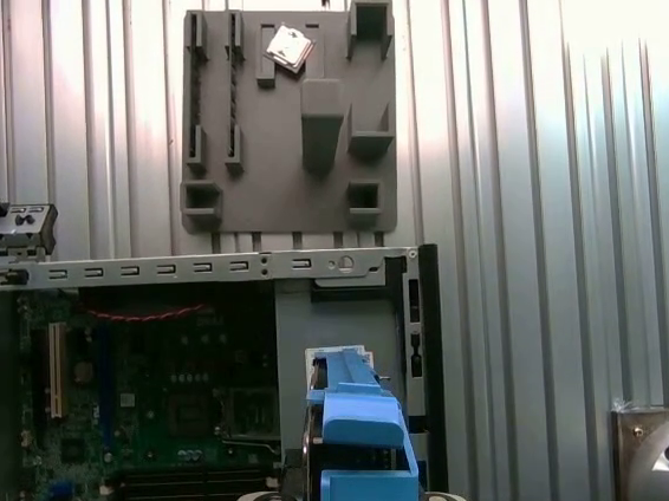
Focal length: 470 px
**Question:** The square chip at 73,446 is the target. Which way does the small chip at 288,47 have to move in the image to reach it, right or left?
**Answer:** left

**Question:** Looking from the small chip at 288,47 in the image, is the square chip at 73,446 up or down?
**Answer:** down

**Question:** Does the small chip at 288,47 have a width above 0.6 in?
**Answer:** yes

